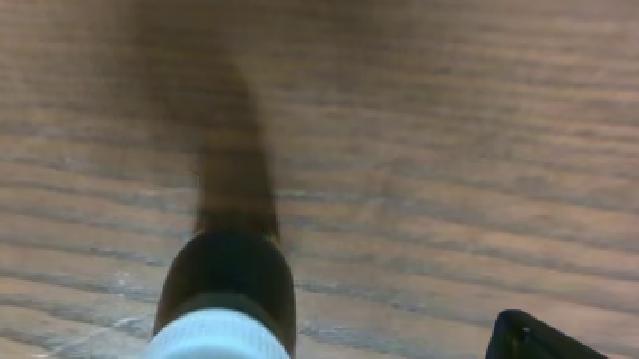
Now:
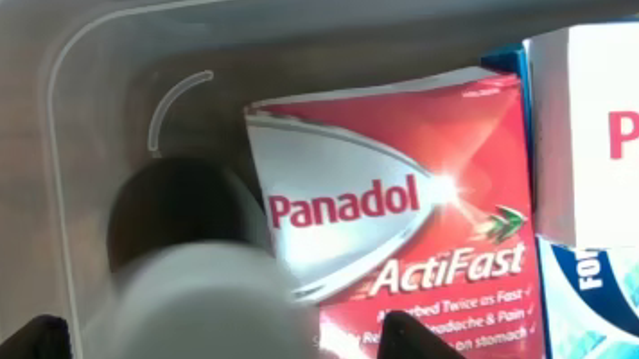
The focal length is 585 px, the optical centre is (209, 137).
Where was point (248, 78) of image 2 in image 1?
out of view
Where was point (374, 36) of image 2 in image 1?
out of view
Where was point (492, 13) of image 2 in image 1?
out of view
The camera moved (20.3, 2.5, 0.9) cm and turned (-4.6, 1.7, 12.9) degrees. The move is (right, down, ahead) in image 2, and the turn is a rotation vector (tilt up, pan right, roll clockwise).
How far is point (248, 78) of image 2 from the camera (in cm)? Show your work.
Same point in image 1: out of view, so can't triangulate
Depth by eye ≈ 18.8 cm
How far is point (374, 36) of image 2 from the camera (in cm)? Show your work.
Same point in image 1: out of view, so can't triangulate
Depth by eye ≈ 18.6 cm
